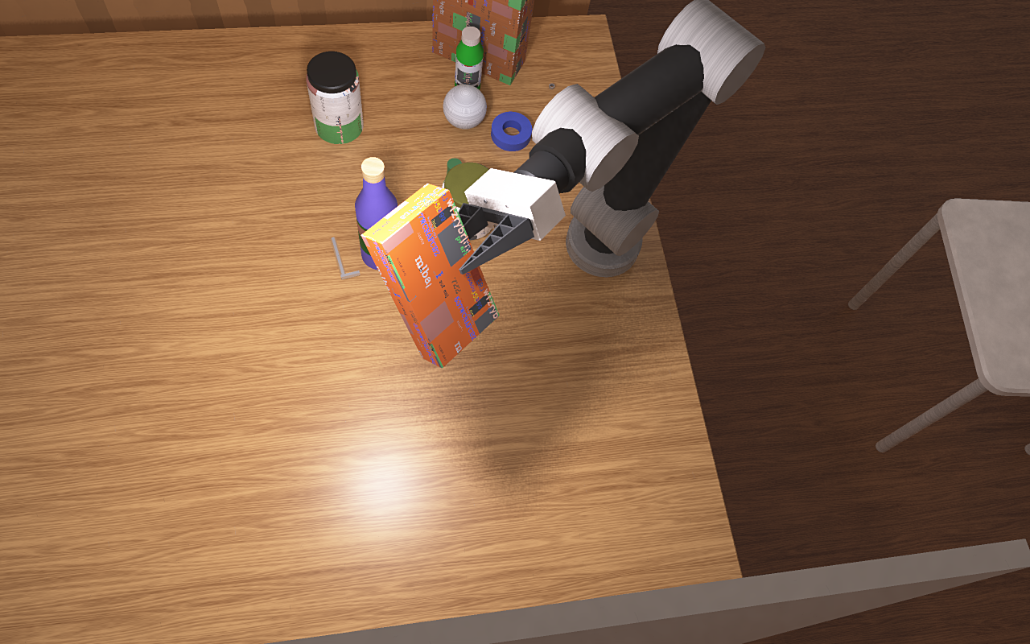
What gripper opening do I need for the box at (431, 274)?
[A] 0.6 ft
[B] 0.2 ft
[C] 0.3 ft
C
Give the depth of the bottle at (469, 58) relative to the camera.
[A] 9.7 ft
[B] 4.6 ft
B
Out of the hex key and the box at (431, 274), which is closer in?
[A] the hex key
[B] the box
B
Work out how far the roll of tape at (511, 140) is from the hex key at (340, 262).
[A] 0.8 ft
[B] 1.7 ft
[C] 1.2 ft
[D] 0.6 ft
C
